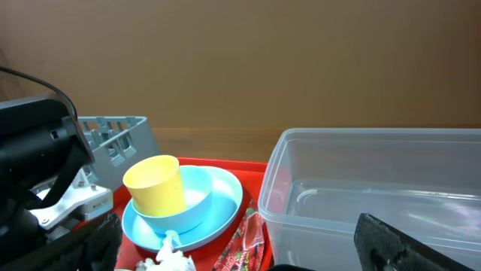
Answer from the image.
**Question:** Tearing strips off a print of this image starting at its top, which of the yellow cup or the white tissue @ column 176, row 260 is torn away first?
**Answer:** the yellow cup

**Question:** For the yellow cup to be deleted by the crop, which half of the frame should be trimmed off, right or left?
**Answer:** left

**Question:** If this photo were printed mirror-reversed across a two-page spread, which page would the light blue plate @ column 139, row 232 be on, left or right?
**Answer:** right

**Question:** To hold on to the light blue plate @ column 139, row 232 for as long as possible while panning, which way should the camera go, left or right?
**Answer:** left

**Question:** In a top-to-bottom list of what's in the photo, would the yellow cup be placed after the white tissue?
**Answer:** no

